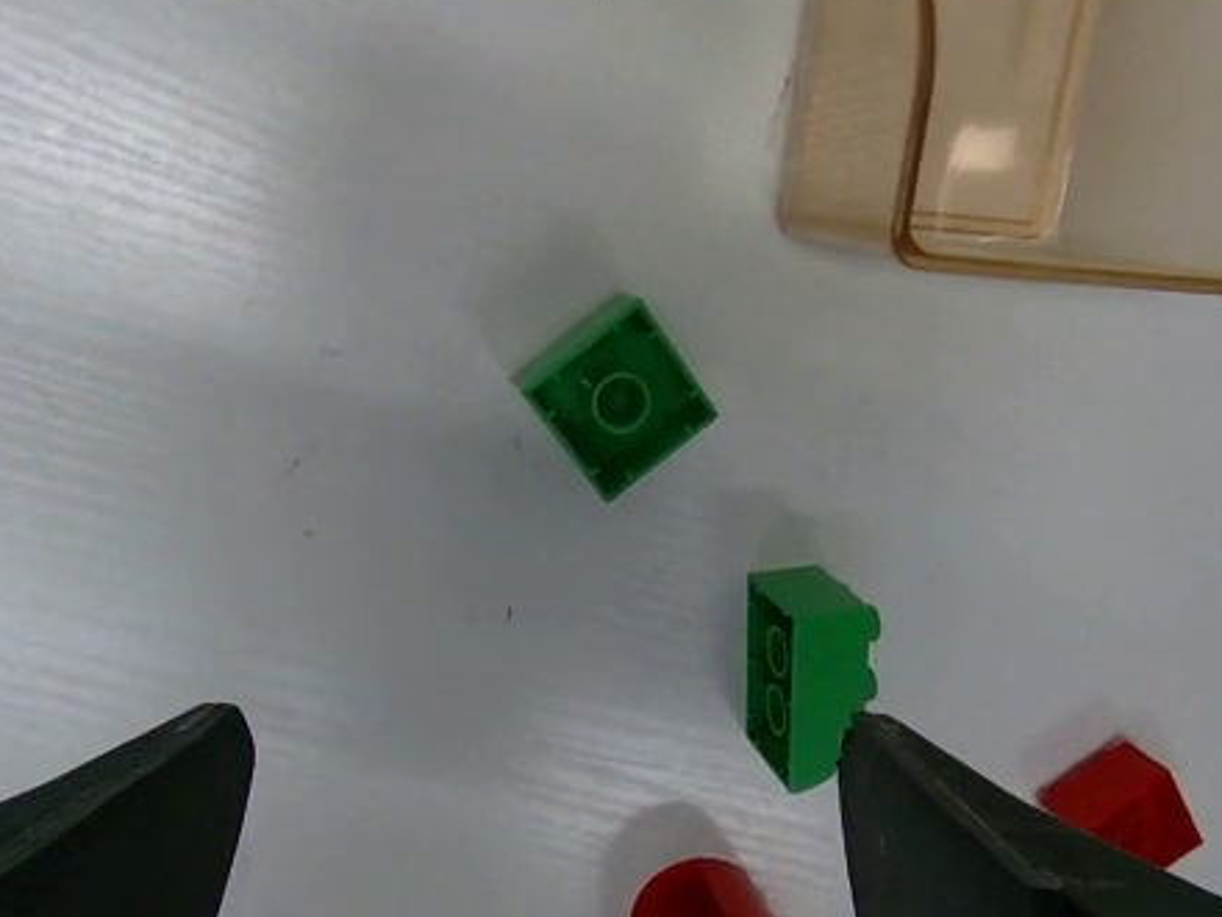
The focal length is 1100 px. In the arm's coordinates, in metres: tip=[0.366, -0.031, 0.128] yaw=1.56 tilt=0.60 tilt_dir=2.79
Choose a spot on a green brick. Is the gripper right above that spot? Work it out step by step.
Green brick: at (609, 384)
Spot straight below the gripper: (435, 532)
Gap right in the image ≈ 0.037 m
Gap up in the image ≈ 0.035 m
Image right, in the arm's axes = (cos(yaw), sin(yaw)) = (cos(1.56), sin(1.56)) = (0.011, 1.000)
Image up, in the arm's axes = (-sin(yaw), cos(yaw)) = (-1.000, 0.011)
Move = gap right × image right + gap up × image up = 0.037 × (0.011, 1.000) + 0.035 × (-1.000, 0.011) = (-0.035, 0.037) m
Target = tip + move = (0.366, -0.031) + (-0.035, 0.037) = (0.331, 0.006) m
Length of the move = √((-0.035)² + 0.037²) = 0.051 m
Lined up (within 0.02 m)? 0.051 ≥ 0.02, so no
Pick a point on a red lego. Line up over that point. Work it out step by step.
Red lego: at (1120, 798)
Spot straight below the gripper: (435, 532)
Gap right in the image ≈ 0.188 m
Gap up in the image ≈ -0.082 m
Image right, in the arm's axes = (cos(yaw), sin(yaw)) = (cos(1.56), sin(1.56)) = (0.011, 1.000)
Image up, in the arm's axes = (-sin(yaw), cos(yaw)) = (-1.000, 0.011)
Move = gap right × image right + gap up × image up = 0.188 × (0.011, 1.000) + (-0.082) × (-1.000, 0.011) = (0.084, 0.187) m
Target = tip + move = (0.366, -0.031) + (0.084, 0.187) = (0.450, 0.156) m
Length of the move = √(0.084² + 0.187²) = 0.205 m
Lined up to begin with (within 0.02 m)? 0.205 ≥ 0.02, so no
